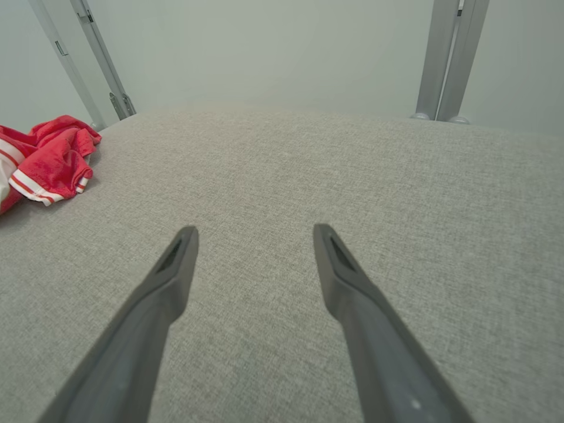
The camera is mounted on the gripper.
Question: In this picture, how far from the camera is pixel (247, 292) (metres)?
Answer: 0.160 m

Question: What is the distance between the camera and pixel (210, 198) (metres)?
Answer: 0.226 m

Question: i need the depth for pixel (33, 355)
(Unit: metres)
Answer: 0.147 m

Question: What's the 3D distance pixel (33, 355) to pixel (41, 66) (metres)?
Answer: 0.788 m

Question: Pixel (5, 375) is how far from the camera (metres)?
Answer: 0.141 m

Question: Guess how far pixel (41, 66) is from the lens. (Unit: metres)
Answer: 0.625 m

